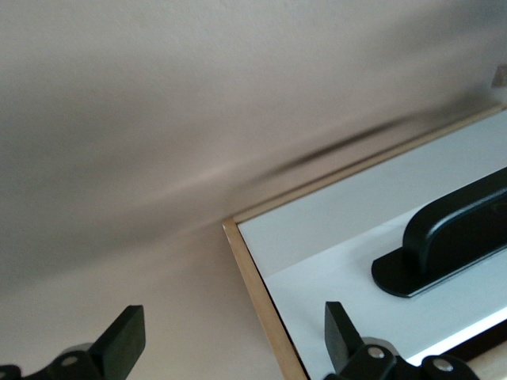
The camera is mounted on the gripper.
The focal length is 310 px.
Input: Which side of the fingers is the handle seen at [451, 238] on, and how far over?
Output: right 14.1 cm
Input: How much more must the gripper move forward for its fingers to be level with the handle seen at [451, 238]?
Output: ~4.2 cm
